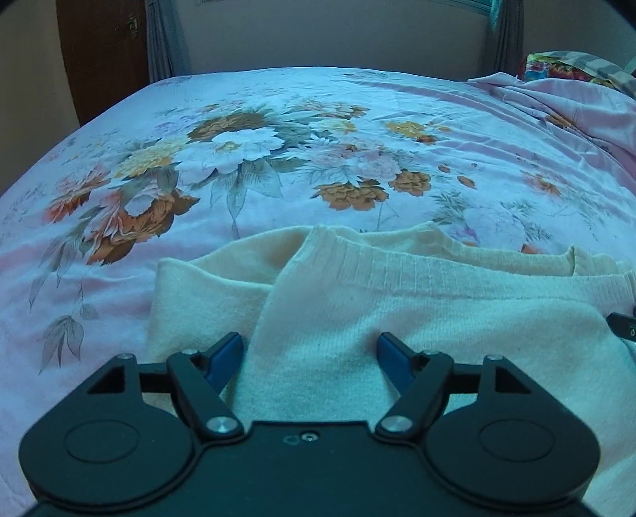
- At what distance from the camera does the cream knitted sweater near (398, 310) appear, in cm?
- 16.2 centimeters
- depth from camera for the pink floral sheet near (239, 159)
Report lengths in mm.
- 308 millimeters
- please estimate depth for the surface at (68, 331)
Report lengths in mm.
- 164 millimeters
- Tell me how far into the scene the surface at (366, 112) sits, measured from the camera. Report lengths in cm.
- 42.1 centimeters
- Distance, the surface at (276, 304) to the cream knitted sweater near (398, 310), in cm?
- 6.9 centimeters
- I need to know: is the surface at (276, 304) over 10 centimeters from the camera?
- yes
